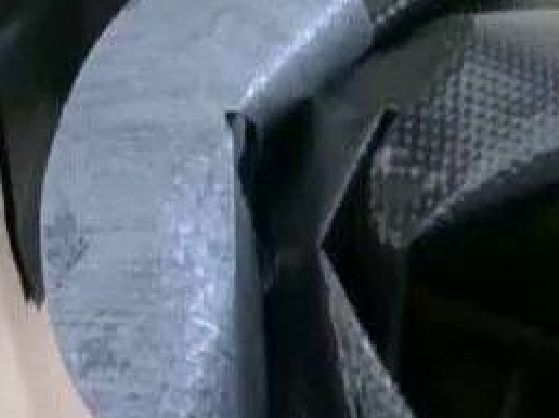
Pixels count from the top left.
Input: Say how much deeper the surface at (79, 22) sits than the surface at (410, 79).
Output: 9.7 inches
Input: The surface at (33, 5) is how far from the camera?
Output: 12.8 inches
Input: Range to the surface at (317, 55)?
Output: 4.6 inches
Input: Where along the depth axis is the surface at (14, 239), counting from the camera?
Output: 13.6 inches
